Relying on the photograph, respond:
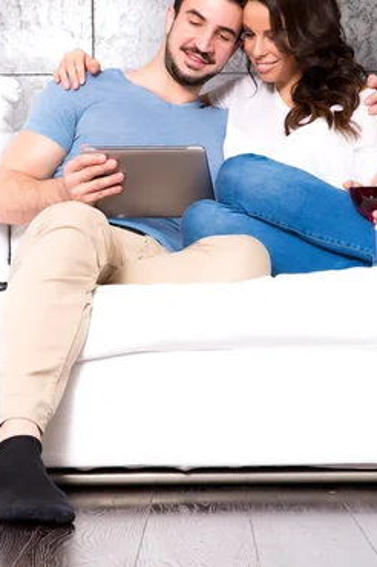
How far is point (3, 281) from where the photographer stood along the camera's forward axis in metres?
3.05

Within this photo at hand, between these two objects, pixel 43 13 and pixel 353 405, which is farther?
pixel 43 13

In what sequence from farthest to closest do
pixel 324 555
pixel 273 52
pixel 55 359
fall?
pixel 273 52 → pixel 55 359 → pixel 324 555

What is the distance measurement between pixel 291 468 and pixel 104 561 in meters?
0.79

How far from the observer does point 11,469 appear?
198 cm

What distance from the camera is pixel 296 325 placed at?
2.33 meters

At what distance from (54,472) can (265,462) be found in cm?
45

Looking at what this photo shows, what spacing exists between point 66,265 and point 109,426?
35 centimetres

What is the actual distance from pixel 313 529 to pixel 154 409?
1.72ft

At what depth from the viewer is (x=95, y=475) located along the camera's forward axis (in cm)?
235

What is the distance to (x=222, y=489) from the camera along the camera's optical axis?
2.34 metres

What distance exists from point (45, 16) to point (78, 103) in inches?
44.0

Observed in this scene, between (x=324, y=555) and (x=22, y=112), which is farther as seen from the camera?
(x=22, y=112)

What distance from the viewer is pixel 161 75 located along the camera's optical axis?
325cm

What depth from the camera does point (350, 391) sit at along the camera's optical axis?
2.33 meters

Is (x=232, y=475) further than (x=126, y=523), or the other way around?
(x=232, y=475)

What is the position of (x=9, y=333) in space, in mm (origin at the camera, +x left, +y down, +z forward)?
(345, 96, 2187)

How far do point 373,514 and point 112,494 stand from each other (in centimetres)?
55

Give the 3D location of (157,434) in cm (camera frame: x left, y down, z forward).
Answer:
(6, 31, 233)

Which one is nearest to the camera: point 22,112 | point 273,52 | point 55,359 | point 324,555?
point 324,555

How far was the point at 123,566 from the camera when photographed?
5.51ft

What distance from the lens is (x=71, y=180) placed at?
2.63 metres

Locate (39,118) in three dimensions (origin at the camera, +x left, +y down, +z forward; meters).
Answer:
(0.41, -0.45, 3.10)
